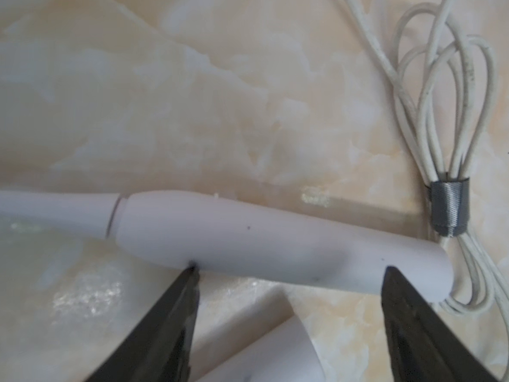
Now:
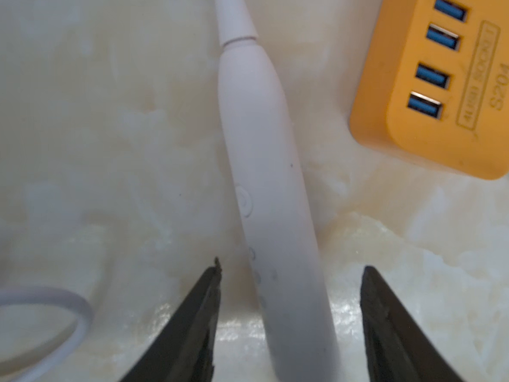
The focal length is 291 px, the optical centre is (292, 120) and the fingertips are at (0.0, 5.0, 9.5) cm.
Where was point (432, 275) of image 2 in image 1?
[195, 75]
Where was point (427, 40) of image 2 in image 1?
out of view
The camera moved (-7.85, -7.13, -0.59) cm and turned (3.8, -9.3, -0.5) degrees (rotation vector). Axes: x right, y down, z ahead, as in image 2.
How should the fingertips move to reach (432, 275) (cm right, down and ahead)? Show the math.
Match in image 1: (195, 75)
Lens distortion: small
Corrected for the turn = (195, 75) rotated by (-3.8, 9.3, 0.5) degrees = (246, 95)
Disparity in x = 246 - 432 = -186 px
Pixels from centre = 246 - 292 = -46 px
Depth = (focal length · move right - pixels from centre · move ahead) / disparity = (291 · (-7.85) - (-46) · (-0.59)) / (-186) = (-2284.35 - 27.14) / (-186) = -2311.49 / (-186) = 12.4 cm
Right of the camera ≈ 6.0 cm
Down from the camera ≈ 6.2 cm
From the fingertips = (right, down, depth) - fingertips = (6.0, 6.2, 12.4) - (0.0, 5.0, 9.5) = (6.0, 1.2, 2.9) cm
Between the fingers? no
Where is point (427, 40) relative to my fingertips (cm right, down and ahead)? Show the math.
Match in image 1: out of view, so can't triangulate
Depth by eye ≈ 8.9 cm
Right of the camera ≈ 4.2 cm
Down from the camera ≈ -2.3 cm
From the fingertips = (right, down, depth) - fingertips = (4.2, -2.3, 8.9) - (0.0, 5.0, 9.5) = (4.2, -7.3, -0.6) cm
Between the fingers? no
